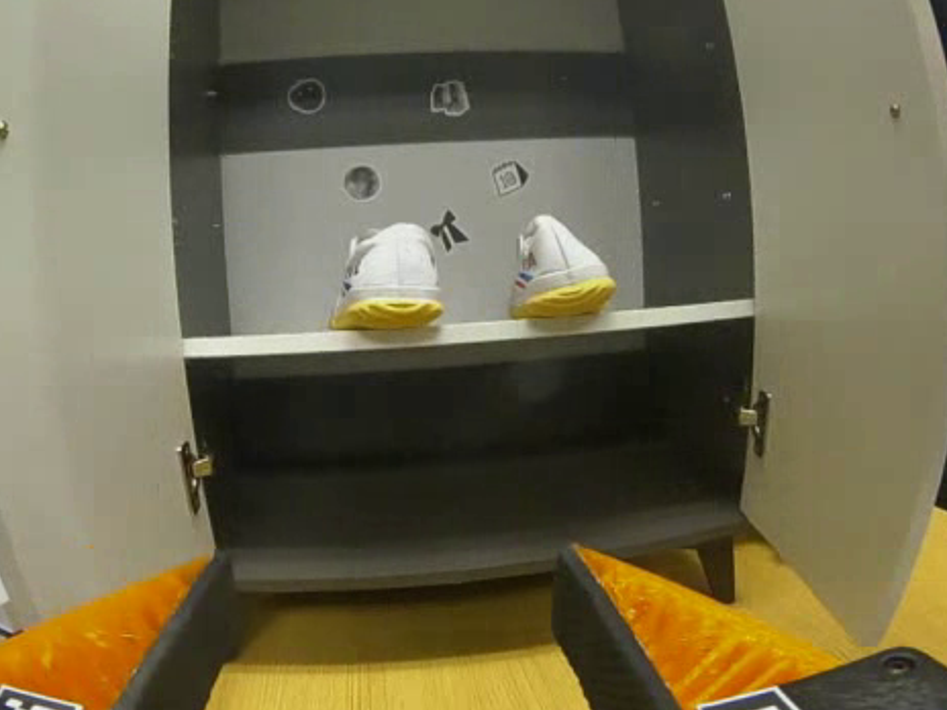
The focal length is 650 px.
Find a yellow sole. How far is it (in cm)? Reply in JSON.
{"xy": [578, 298], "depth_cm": 43.0}
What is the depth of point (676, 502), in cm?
49.8
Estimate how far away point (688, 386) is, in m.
0.576
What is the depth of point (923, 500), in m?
0.266
